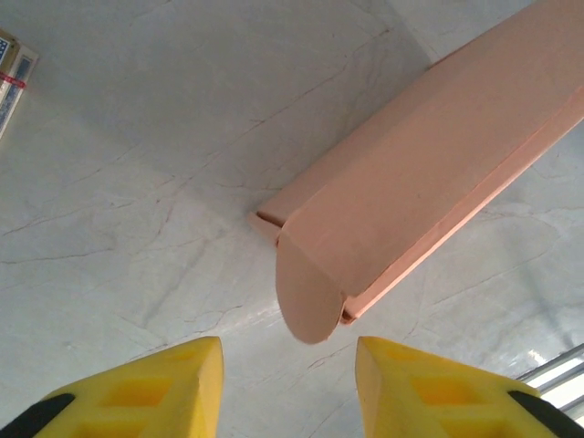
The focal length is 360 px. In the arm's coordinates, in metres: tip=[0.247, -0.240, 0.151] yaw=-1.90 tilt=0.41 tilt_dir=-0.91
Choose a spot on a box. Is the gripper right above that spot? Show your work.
Box: at (16, 58)
Where the gripper would land: (238, 253)
Offset right in the image: about -0.103 m
Offset up in the image: about 0.103 m
Image right, in the arm's axes = (cos(yaw), sin(yaw)) = (cos(-1.90), sin(-1.90)) = (-0.323, -0.946)
Image up, in the arm's axes = (-sin(yaw), cos(yaw)) = (0.946, -0.323)
Move = offset right * image right + offset up * image up = -0.103 * (-0.323, -0.946) + 0.103 * (0.946, -0.323) = (0.131, 0.064) m
New position = tip + move = (0.247, -0.240) + (0.131, 0.064) = (0.378, -0.176) m
Distance to move = sqrt(0.131^2 + 0.064^2) = 0.146 m
Lined up (within 0.02 m)? 0.146 >= 0.02, so no
